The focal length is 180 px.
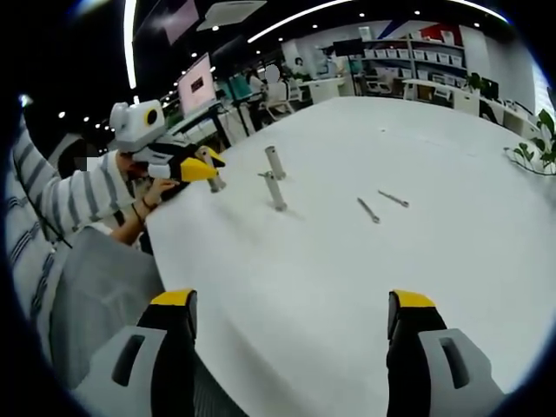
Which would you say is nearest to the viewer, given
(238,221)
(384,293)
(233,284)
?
(384,293)

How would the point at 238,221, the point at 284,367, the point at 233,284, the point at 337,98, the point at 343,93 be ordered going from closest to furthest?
the point at 284,367 → the point at 233,284 → the point at 238,221 → the point at 337,98 → the point at 343,93

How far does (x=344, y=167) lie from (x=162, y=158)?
29.8 centimetres

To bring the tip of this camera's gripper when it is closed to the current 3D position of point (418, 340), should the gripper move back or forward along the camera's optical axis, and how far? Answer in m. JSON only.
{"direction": "back", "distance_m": 0.079}

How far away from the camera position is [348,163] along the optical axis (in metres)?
0.330

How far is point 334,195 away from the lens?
10.68 inches

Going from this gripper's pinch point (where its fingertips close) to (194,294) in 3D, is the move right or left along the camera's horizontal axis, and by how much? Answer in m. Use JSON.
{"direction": "left", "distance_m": 0.063}

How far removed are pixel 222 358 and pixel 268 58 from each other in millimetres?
6054

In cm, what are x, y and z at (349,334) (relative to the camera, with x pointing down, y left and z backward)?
(10.6, -5.5, -12.8)

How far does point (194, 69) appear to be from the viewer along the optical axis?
0.549 m

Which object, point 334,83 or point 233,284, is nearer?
point 233,284

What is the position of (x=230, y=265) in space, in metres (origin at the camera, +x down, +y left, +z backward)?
(0.069, 0.072, -0.224)

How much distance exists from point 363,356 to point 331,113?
762 millimetres

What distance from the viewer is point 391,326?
72mm

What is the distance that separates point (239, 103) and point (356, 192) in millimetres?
1902

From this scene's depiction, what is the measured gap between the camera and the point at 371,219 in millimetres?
217

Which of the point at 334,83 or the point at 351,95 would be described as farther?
the point at 351,95

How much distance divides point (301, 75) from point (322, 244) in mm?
4681

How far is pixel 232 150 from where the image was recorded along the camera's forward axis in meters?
0.593

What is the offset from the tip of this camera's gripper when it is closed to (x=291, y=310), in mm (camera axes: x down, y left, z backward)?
(34, -1, -36)

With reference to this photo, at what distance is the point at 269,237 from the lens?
24.3 cm

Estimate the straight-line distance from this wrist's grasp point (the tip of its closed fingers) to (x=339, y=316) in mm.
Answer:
58

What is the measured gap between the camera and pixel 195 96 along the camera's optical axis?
64.2 cm

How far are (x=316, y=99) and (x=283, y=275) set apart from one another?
363.5cm

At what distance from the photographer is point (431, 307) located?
0.066 meters

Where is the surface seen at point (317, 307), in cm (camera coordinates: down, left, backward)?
(9.0, -2.9, -15.7)
